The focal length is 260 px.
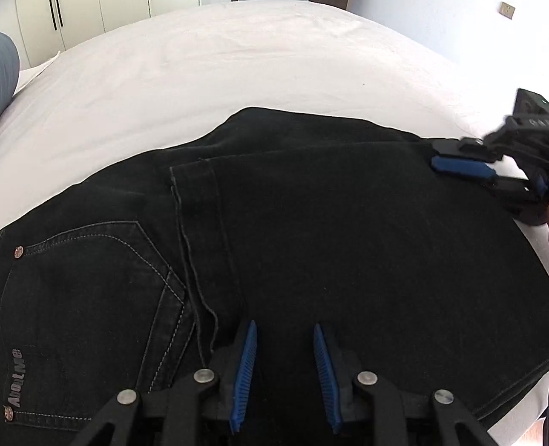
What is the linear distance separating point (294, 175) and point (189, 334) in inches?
4.49

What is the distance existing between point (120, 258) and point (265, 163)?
0.365ft

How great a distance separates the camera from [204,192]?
0.528 ft

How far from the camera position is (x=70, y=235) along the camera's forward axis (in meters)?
0.150

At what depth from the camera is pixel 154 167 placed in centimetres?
18.5

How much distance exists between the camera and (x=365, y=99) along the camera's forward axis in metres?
0.250

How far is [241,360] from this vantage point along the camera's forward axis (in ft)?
0.274

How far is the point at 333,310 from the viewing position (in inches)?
4.90

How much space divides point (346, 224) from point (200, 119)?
0.544 ft

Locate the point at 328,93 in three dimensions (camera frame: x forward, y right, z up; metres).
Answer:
(0.254, 0.056, 0.141)

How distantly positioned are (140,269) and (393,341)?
0.149 meters

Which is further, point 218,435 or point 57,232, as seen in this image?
point 57,232

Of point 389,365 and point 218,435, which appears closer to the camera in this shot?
point 218,435

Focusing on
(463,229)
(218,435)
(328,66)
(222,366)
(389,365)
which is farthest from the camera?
(328,66)

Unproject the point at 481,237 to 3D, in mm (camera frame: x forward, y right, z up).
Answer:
(162, 165, -5)

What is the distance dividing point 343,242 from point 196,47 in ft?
1.430

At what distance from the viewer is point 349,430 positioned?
0.055 m

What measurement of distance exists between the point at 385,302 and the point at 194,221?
0.118 metres

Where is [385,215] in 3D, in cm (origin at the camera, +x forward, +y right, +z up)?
(15.9, 7.1, 0.6)

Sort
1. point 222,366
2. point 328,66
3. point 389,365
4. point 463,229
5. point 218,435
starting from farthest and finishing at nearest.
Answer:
point 328,66
point 463,229
point 389,365
point 222,366
point 218,435

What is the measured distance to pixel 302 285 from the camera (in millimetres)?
130

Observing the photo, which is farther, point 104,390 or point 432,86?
point 432,86

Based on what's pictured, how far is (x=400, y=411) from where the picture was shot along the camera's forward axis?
51 mm
